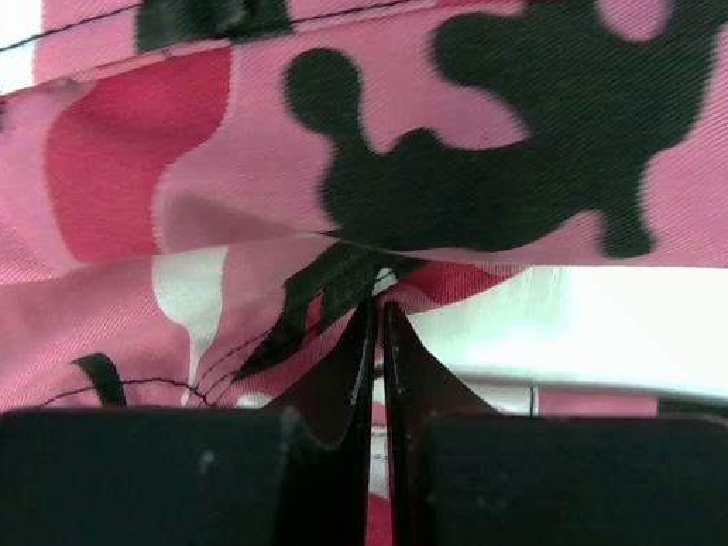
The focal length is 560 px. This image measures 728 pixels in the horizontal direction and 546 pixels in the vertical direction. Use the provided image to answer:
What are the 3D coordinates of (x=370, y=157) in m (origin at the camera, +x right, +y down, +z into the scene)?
(0.001, -0.021, 0.102)

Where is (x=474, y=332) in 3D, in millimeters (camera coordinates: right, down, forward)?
(29, 15, 144)

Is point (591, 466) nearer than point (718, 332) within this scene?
Yes

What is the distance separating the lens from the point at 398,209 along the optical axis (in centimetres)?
10.6

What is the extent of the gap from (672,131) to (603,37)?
1.9 cm

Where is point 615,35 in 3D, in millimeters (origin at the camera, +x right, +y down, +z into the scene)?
(40, -38, 85)

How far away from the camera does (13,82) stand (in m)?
0.11

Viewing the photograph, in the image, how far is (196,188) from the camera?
111mm

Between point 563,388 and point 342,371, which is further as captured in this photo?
point 563,388

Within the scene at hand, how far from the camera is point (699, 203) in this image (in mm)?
94

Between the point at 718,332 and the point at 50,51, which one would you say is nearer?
the point at 50,51

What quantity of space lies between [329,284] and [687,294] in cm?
8.6

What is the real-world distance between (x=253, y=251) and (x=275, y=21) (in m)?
0.06

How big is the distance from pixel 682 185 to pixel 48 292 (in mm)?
149

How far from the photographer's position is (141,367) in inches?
5.79

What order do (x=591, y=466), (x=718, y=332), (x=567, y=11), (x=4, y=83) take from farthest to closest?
(x=718, y=332) > (x=4, y=83) > (x=567, y=11) > (x=591, y=466)

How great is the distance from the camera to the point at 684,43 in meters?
0.08

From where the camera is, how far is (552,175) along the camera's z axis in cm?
9.6

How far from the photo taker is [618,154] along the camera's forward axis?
0.300 feet

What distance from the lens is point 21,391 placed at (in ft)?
0.50

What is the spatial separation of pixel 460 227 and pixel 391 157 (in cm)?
1.9

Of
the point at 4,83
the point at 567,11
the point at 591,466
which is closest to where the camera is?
the point at 591,466
